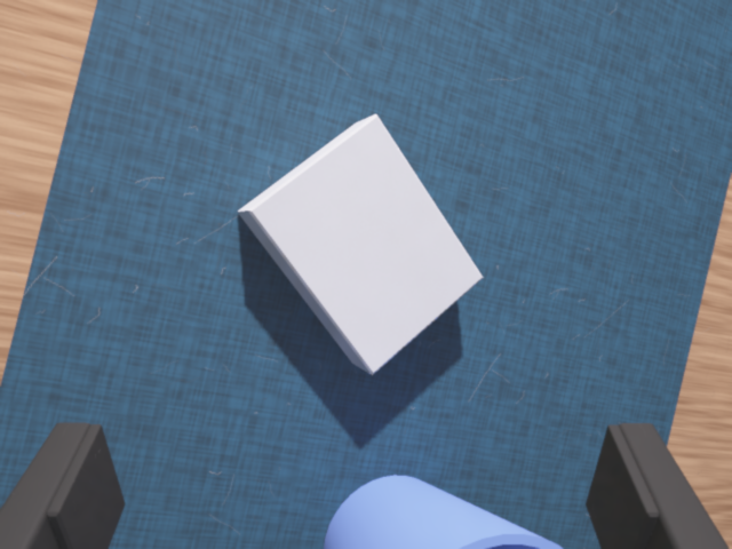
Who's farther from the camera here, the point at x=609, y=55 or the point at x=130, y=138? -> point at x=609, y=55
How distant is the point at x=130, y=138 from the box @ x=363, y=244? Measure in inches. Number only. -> 3.3
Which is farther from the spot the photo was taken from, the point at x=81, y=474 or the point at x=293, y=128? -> point at x=293, y=128
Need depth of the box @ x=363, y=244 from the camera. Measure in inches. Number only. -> 8.4
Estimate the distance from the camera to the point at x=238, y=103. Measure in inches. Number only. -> 8.5
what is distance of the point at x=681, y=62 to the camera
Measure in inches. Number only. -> 11.2
